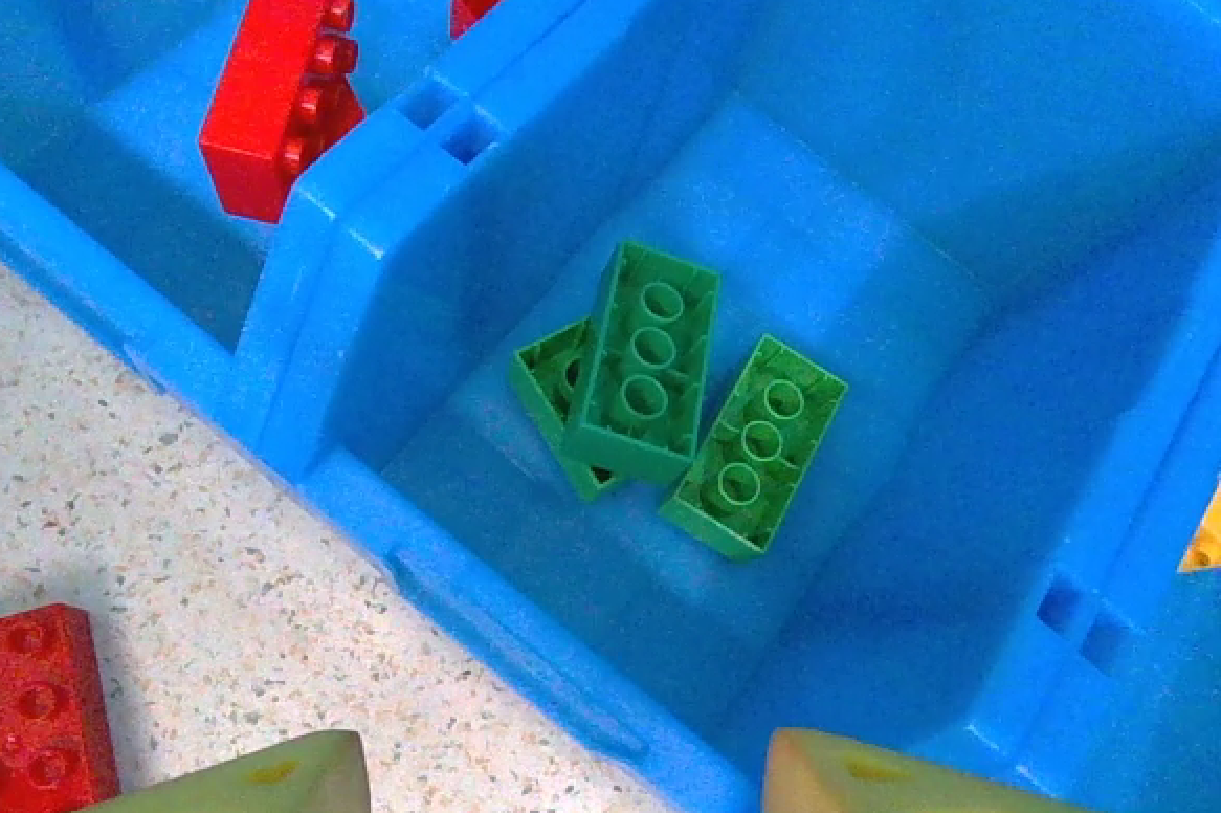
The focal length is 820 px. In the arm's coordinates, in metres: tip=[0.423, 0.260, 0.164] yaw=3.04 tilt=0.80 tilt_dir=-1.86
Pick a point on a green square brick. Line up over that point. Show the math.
Green square brick: pixel (543, 369)
Going straight down, the gripper lands at: (466, 755)
Gap right in the picture: about 0.019 m
Gap up in the picture: about 0.111 m
Picture right, in the arm's axes = (cos(yaw), sin(yaw)) = (cos(3.04), sin(3.04)) = (-0.995, 0.101)
Picture up, in the arm's axes = (-sin(yaw), cos(yaw)) = (-0.101, -0.995)
Move = gap right * picture right + gap up * picture up = 0.019 * (-0.995, 0.101) + 0.111 * (-0.101, -0.995) = (-0.030, -0.109) m
Target = tip + move = (0.423, 0.260) + (-0.030, -0.109) = (0.393, 0.151) m
Distance to move = sqrt((-0.030)^2 + (-0.109)^2) = 0.113 m
Lined up already (within 0.02 m)? 0.113 >= 0.02, so no
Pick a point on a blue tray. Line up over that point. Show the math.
Blue tray: pixel (939, 166)
Going straight down, the gripper lands at: (466, 755)
Gap right in the picture: about 0.153 m
Gap up in the picture: about 0.188 m
Picture right, in the arm's axes = (cos(yaw), sin(yaw)) = (cos(3.04), sin(3.04)) = (-0.995, 0.101)
Picture up, in the arm's axes = (-sin(yaw), cos(yaw)) = (-0.101, -0.995)
Move = gap right * picture right + gap up * picture up = 0.153 * (-0.995, 0.101) + 0.188 * (-0.101, -0.995) = (-0.171, -0.172) m
Target = tip + move = (0.423, 0.260) + (-0.171, -0.172) = (0.252, 0.088) m
Distance to move = sqrt((-0.171)^2 + (-0.172)^2) = 0.243 m
Lined up already (within 0.02 m)? 0.243 >= 0.02, so no
